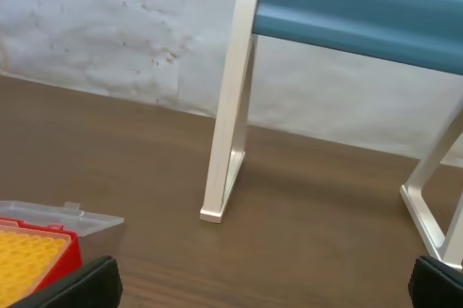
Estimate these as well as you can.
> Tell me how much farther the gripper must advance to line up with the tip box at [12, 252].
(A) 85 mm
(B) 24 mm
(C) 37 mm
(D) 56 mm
(A) 85 mm
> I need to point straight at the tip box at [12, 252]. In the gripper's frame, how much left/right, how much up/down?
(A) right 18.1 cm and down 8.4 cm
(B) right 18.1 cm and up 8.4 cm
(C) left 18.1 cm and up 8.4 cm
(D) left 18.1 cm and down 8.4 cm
(D) left 18.1 cm and down 8.4 cm
